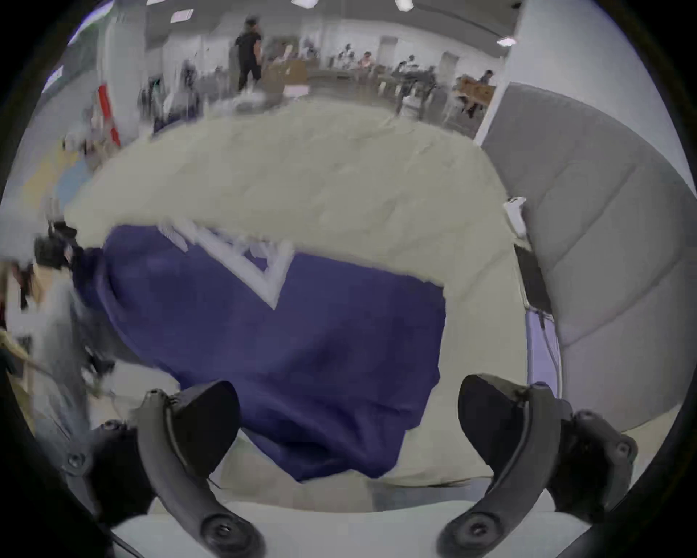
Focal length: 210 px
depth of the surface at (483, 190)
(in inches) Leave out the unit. 17.1
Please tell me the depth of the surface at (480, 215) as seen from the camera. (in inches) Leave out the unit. 14.2
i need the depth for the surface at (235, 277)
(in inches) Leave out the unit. 9.1
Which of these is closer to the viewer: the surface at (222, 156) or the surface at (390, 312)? surface at (390, 312)
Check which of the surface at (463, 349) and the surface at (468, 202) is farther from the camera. surface at (468, 202)
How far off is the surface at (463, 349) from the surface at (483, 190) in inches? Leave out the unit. 17.6
